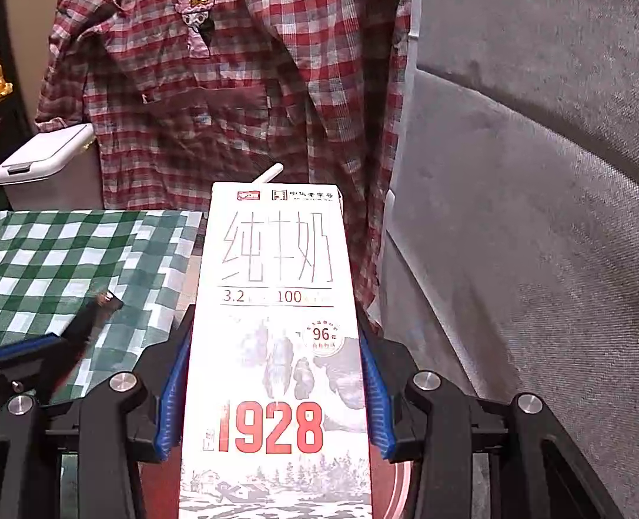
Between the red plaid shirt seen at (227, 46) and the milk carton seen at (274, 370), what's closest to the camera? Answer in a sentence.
When the red plaid shirt seen at (227, 46) and the milk carton seen at (274, 370) are compared by distance to the camera, the closer is the milk carton.
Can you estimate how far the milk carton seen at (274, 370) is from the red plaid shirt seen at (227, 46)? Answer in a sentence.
The segment joining the red plaid shirt seen at (227, 46) and the milk carton seen at (274, 370) has a length of 59.6 cm.
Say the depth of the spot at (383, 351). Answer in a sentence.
The camera's distance to the spot at (383, 351) comes out to 9.8 cm.
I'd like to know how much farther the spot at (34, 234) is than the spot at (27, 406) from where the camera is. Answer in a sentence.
The spot at (34, 234) sits deeper in the scene than the spot at (27, 406), by 35.6 cm.
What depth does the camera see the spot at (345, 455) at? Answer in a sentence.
The depth at the spot at (345, 455) is 7.9 cm.
